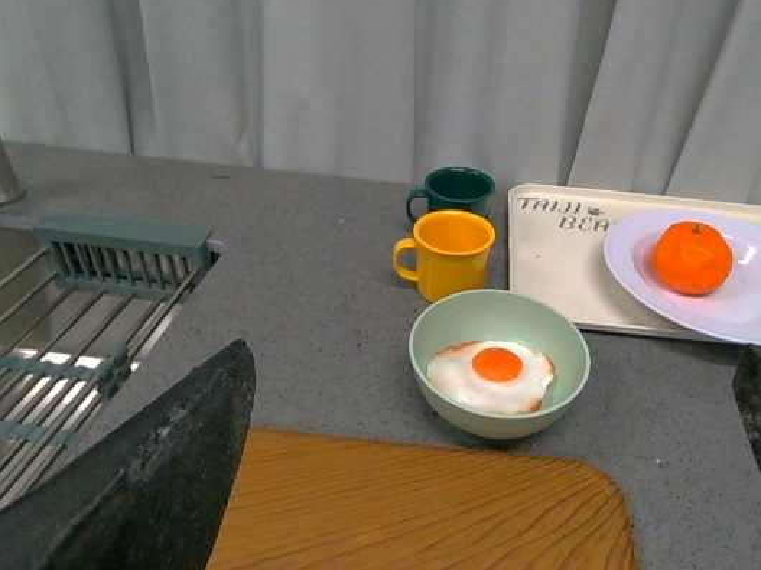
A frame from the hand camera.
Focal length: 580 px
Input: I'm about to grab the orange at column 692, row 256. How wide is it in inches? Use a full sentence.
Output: For the orange at column 692, row 256, the width is 2.9 in.
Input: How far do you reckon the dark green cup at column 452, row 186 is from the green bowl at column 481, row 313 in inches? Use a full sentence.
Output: Going straight from the dark green cup at column 452, row 186 to the green bowl at column 481, row 313 covers 8.1 in.
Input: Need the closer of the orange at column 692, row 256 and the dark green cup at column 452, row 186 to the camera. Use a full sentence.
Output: For the orange at column 692, row 256 versus the dark green cup at column 452, row 186, closer to the camera is the orange.
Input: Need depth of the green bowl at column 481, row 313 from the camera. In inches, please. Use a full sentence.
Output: The estimated depth of the green bowl at column 481, row 313 from the camera is 19.1 in.
